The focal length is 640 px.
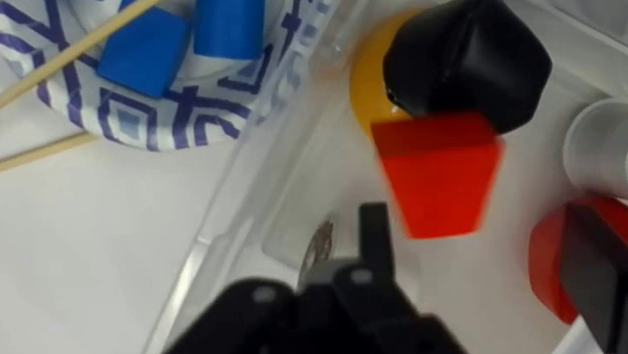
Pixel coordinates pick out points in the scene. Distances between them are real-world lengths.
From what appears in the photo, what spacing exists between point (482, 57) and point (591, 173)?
101 millimetres

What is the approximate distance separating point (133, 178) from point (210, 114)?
6.6 cm

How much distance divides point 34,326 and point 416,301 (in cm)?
19.5

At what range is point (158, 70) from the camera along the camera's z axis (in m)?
0.276

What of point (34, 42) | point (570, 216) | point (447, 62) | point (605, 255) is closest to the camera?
point (605, 255)

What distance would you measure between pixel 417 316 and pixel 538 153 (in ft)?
0.738

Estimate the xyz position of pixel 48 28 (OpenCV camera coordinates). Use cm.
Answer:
(-11.0, -6.2, 27.2)

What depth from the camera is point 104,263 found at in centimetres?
32.6

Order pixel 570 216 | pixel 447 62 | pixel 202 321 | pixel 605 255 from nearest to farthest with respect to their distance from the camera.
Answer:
pixel 202 321
pixel 605 255
pixel 570 216
pixel 447 62

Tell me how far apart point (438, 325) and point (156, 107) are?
0.673ft

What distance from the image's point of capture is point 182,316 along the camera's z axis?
0.332 meters

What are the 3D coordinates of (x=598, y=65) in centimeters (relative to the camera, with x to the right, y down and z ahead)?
(13.5, -5.3, 29.3)

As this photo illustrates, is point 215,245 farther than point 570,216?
Yes

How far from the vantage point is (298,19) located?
10.87 inches

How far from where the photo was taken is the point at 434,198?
20.3 centimetres

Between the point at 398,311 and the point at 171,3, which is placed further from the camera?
the point at 171,3

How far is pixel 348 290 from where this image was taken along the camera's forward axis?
12.1 centimetres

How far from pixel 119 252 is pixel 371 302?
0.234 meters

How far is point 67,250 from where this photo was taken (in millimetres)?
324

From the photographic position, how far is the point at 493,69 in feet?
0.712

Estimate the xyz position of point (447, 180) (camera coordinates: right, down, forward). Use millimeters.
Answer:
(43, 1, 202)

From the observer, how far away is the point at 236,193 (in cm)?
31.5

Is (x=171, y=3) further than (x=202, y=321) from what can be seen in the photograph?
Yes
